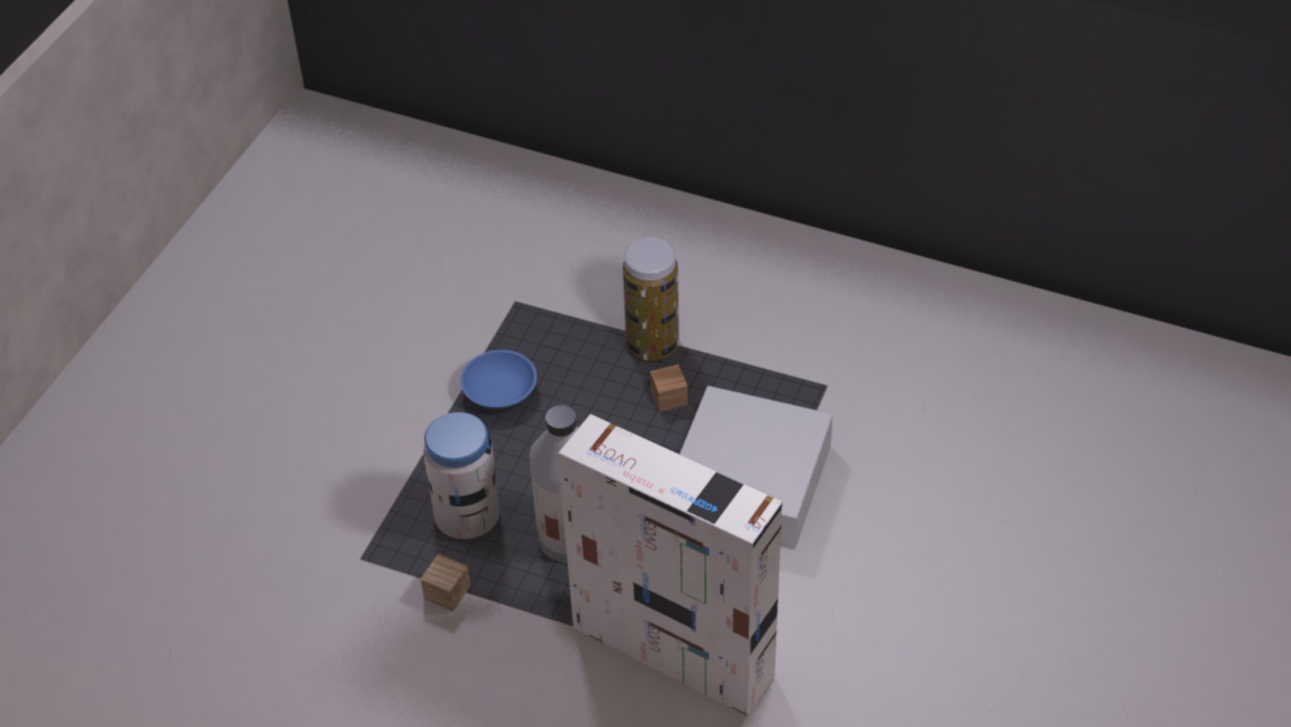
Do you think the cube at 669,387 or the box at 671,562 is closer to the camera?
The box

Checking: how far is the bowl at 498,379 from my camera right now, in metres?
2.3 metres

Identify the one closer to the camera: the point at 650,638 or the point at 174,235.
The point at 650,638

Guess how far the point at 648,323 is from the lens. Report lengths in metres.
2.2 metres

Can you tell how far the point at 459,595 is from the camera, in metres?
2.1 metres

